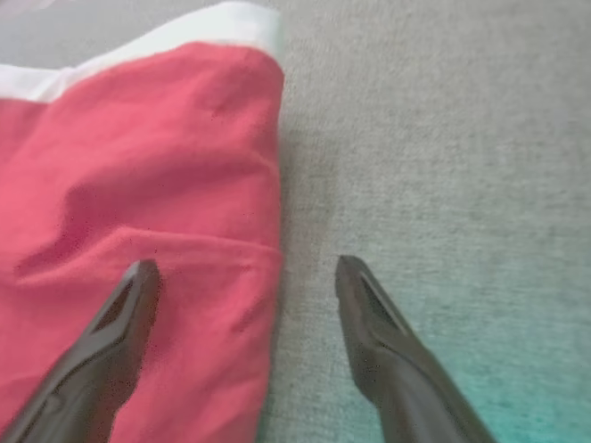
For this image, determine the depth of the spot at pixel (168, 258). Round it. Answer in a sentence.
From the viewpoint of this photo, the spot at pixel (168, 258) is 4 in away.

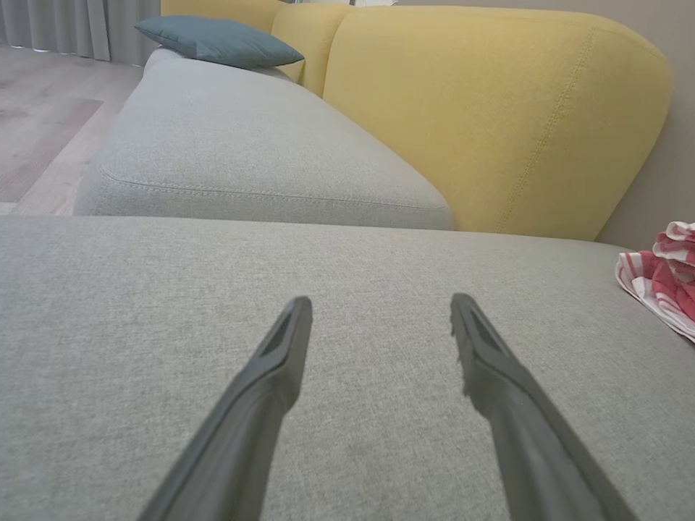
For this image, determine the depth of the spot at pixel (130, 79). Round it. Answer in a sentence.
From the viewpoint of this photo, the spot at pixel (130, 79) is 98 in away.

